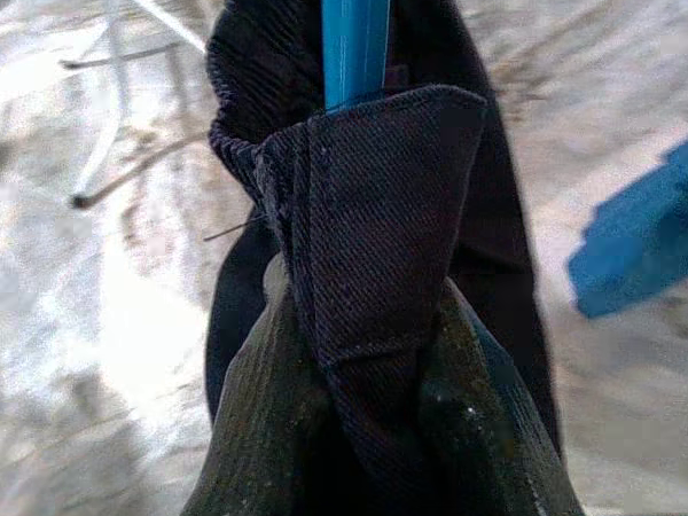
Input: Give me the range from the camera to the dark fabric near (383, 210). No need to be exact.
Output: 6 centimetres.
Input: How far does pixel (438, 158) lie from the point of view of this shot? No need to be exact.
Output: 6 centimetres.
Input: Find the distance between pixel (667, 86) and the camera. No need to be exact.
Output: 89 centimetres.
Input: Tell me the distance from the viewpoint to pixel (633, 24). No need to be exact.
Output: 98 centimetres.
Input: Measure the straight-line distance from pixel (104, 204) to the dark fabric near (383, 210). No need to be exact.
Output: 105 centimetres.
